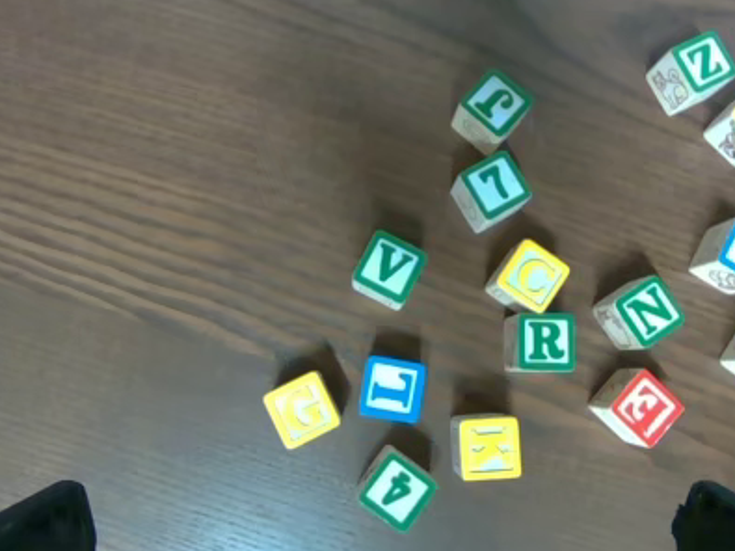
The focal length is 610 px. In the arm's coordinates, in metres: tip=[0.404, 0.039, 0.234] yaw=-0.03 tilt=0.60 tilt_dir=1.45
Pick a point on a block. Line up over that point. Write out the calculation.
Block: at (696, 69)
Going straight down, the gripper lands at: (348, 427)
Gap right in the image ≈ 0.189 m
Gap up in the image ≈ 0.200 m
Image right, in the arm's axes = (cos(yaw), sin(yaw)) = (cos(-0.03), sin(-0.03)) = (1.000, -0.030)
Image up, in the arm's axes = (-sin(yaw), cos(yaw)) = (0.030, 1.000)
Move = gap right × image right + gap up × image up = 0.189 × (1.000, -0.030) + 0.200 × (0.030, 1.000) = (0.195, 0.194) m
New position = tip + move = (0.404, 0.039) + (0.195, 0.194) = (0.599, 0.233) m
Length of the move = √(0.195² + 0.194²) = 0.275 m
Lined up before the move (within 0.02 m)? 0.275 ≥ 0.02, so no
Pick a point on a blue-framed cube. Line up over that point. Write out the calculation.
Blue-framed cube: at (395, 376)
Going straight down, the gripper lands at: (348, 427)
Gap right in the image ≈ 0.022 m
Gap up in the image ≈ 0.027 m
Image right, in the arm's axes = (cos(yaw), sin(yaw)) = (cos(-0.03), sin(-0.03)) = (1.000, -0.030)
Image up, in the arm's axes = (-sin(yaw), cos(yaw)) = (0.030, 1.000)
Move = gap right × image right + gap up × image up = 0.022 × (1.000, -0.030) + 0.027 × (0.030, 1.000) = (0.023, 0.026) m
New position = tip + move = (0.404, 0.039) + (0.023, 0.026) = (0.427, 0.065) m
Length of the move = √(0.023² + 0.026²) = 0.035 m
Lined up before the move (within 0.02 m)? 0.035 ≥ 0.02, so no
